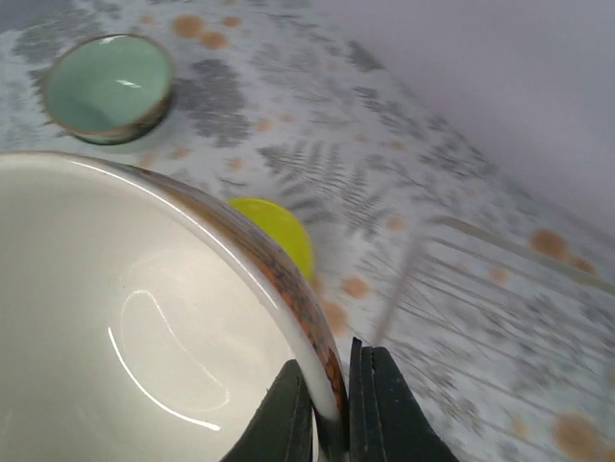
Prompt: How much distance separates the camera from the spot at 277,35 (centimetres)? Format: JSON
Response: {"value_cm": 52}

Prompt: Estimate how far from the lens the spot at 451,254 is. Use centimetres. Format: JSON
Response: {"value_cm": 42}

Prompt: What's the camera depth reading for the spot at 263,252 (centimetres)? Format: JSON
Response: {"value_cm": 8}

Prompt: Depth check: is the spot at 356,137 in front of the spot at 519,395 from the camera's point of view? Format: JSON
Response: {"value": false}

